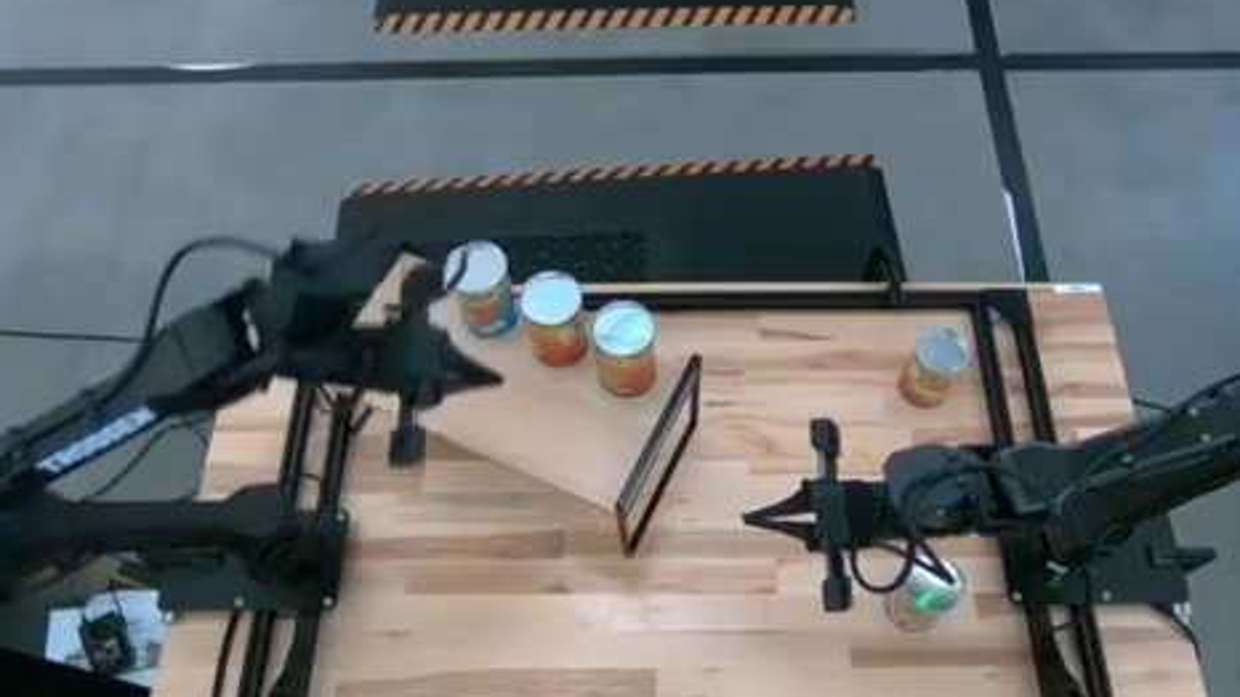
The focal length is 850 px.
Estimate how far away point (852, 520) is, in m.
0.74
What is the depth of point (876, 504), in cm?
77.7
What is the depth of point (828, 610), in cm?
77.3
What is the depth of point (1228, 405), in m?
0.69
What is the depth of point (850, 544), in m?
0.73
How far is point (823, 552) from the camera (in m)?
0.80
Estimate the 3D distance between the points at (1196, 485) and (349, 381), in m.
0.78
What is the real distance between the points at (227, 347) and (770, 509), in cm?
49.8
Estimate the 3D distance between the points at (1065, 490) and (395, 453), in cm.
58.0
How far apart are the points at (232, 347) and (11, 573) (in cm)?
27.9
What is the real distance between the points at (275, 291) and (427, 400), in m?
0.16
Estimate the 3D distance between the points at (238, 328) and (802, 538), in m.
0.52
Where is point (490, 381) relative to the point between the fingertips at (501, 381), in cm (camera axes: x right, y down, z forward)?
-0.8, 0.1, -1.4
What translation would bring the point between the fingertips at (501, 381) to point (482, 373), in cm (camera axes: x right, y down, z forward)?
-1.4, -0.7, -1.9
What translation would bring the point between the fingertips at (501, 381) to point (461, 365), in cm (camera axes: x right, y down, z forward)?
-3.1, -1.3, -3.3
